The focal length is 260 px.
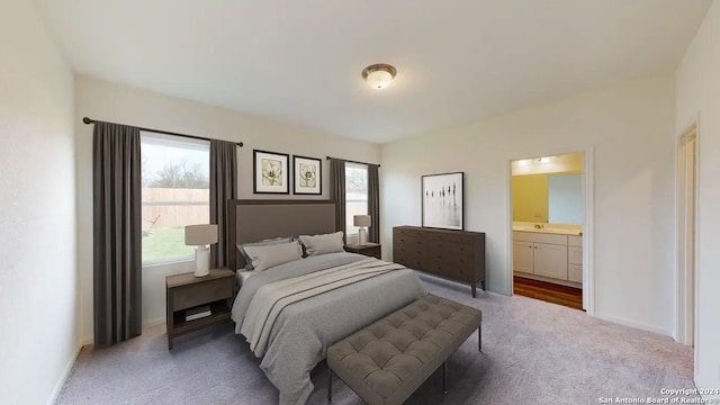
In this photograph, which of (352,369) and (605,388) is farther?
(605,388)

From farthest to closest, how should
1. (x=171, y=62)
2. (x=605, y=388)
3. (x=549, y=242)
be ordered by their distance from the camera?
(x=549, y=242) → (x=171, y=62) → (x=605, y=388)

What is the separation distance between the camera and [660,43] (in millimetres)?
2135

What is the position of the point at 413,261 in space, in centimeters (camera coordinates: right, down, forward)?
(95, 105, 461)

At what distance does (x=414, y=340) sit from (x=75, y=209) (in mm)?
3350

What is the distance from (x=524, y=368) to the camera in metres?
2.18

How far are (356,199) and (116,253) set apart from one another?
3555mm

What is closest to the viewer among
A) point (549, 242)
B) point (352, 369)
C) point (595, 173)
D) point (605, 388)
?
point (352, 369)

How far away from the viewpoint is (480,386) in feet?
6.51

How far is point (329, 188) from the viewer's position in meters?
4.62

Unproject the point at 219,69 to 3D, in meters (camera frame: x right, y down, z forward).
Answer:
(-1.33, -1.27, 2.46)

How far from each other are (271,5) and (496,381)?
3168 mm

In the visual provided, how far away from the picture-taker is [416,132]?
4758 mm

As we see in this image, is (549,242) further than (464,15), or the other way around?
(549,242)

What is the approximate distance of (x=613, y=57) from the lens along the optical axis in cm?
235

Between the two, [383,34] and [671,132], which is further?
[671,132]

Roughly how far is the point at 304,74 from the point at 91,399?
3.12 meters

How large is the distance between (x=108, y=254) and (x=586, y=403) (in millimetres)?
4293

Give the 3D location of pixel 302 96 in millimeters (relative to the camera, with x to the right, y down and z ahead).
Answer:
(-686, -1259, 3061)

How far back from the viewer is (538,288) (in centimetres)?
421

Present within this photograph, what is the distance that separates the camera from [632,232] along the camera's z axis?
2859mm

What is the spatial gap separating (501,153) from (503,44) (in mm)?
2090

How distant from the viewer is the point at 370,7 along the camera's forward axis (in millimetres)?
1695
